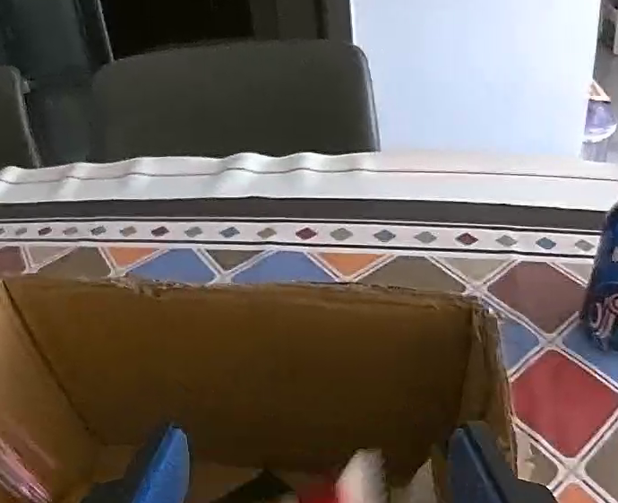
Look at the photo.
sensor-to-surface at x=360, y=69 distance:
2.0 ft
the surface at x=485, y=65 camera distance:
4.1 ft
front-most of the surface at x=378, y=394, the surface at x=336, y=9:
the surface at x=378, y=394
